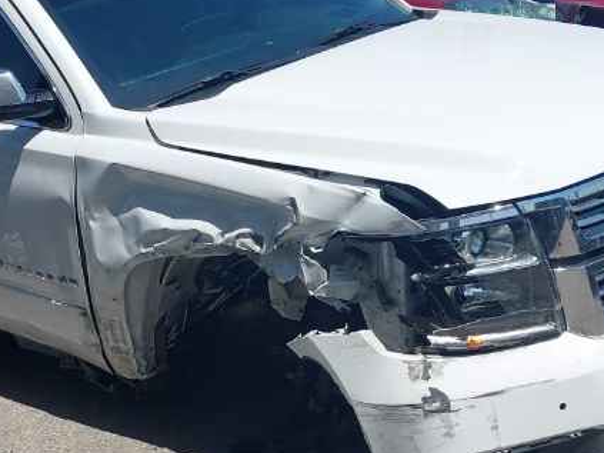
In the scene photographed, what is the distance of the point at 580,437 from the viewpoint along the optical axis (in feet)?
9.69

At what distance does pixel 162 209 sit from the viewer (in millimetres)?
3401

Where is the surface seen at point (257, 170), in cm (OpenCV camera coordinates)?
(-13, -17, 316)

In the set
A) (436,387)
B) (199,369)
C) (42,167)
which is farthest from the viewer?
(199,369)

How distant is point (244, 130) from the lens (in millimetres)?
3262

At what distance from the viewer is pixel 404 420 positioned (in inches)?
115

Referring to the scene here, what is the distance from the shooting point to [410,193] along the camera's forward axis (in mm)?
2888

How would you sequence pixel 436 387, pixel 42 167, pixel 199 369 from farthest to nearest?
pixel 199 369 → pixel 42 167 → pixel 436 387

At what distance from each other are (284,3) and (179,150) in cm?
136

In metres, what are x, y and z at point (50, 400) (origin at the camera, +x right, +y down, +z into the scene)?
(-1.12, 0.77, 4.58)

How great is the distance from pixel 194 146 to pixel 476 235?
0.98 m

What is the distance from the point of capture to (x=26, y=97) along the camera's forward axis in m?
3.75

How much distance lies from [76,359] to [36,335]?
195 mm

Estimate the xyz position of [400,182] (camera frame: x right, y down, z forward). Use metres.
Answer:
(0.27, -0.12, 2.90)

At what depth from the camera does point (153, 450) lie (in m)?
4.03

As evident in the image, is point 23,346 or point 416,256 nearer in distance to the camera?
point 416,256

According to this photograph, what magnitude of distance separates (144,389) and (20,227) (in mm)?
797

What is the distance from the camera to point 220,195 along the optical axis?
323cm

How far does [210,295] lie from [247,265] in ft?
0.85

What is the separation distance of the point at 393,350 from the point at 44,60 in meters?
1.76

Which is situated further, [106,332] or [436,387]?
[106,332]

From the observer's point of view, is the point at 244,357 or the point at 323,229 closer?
the point at 323,229

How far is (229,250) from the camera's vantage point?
3.27 metres
